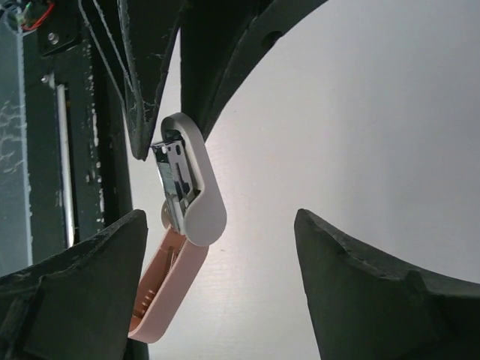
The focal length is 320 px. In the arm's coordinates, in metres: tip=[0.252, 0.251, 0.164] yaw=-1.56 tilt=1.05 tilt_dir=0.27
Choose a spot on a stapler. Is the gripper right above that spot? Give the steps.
Stapler: at (203, 199)
Spot straight below the gripper: (233, 217)
Gap right in the image ≈ -0.011 m
Gap up in the image ≈ 0.008 m
Image right, in the arm's axes = (cos(yaw), sin(yaw)) = (cos(-1.56), sin(-1.56)) = (0.011, -1.000)
Image up, in the arm's axes = (-sin(yaw), cos(yaw)) = (1.000, 0.011)
Move = gap right × image right + gap up × image up = -0.011 × (0.011, -1.000) + 0.008 × (1.000, 0.011) = (0.008, 0.011) m
New position = tip + move = (0.252, 0.251) + (0.008, 0.011) = (0.260, 0.262) m
Distance to move = √(0.008² + 0.011²) = 0.014 m
Lined up (within 0.02 m)? 0.014 < 0.02, so yes
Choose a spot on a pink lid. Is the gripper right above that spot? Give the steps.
Pink lid: at (166, 292)
Spot straight below the gripper: (233, 217)
Gap right in the image ≈ -0.029 m
Gap up in the image ≈ -0.038 m
Image right, in the arm's axes = (cos(yaw), sin(yaw)) = (cos(-1.56), sin(-1.56)) = (0.011, -1.000)
Image up, in the arm's axes = (-sin(yaw), cos(yaw)) = (1.000, 0.011)
Move = gap right × image right + gap up × image up = -0.029 × (0.011, -1.000) + (-0.038) × (1.000, 0.011) = (-0.038, 0.029) m
New position = tip + move = (0.252, 0.251) + (-0.038, 0.029) = (0.214, 0.280) m
Distance to move = √((-0.038)² + 0.029²) = 0.048 m
Lined up (within 0.02 m)? 0.048 ≥ 0.02, so no
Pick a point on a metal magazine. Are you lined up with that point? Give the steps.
Metal magazine: at (173, 176)
Spot straight below the gripper: (233, 217)
Gap right in the image ≈ -0.022 m
Gap up in the image ≈ 0.019 m
Image right, in the arm's axes = (cos(yaw), sin(yaw)) = (cos(-1.56), sin(-1.56)) = (0.011, -1.000)
Image up, in the arm's axes = (-sin(yaw), cos(yaw)) = (1.000, 0.011)
Move = gap right × image right + gap up × image up = -0.022 × (0.011, -1.000) + 0.019 × (1.000, 0.011) = (0.019, 0.022) m
New position = tip + move = (0.252, 0.251) + (0.019, 0.022) = (0.271, 0.273) m
Distance to move = √(0.019² + 0.022²) = 0.029 m
Lined up (within 0.02 m)? 0.029 ≥ 0.02, so no
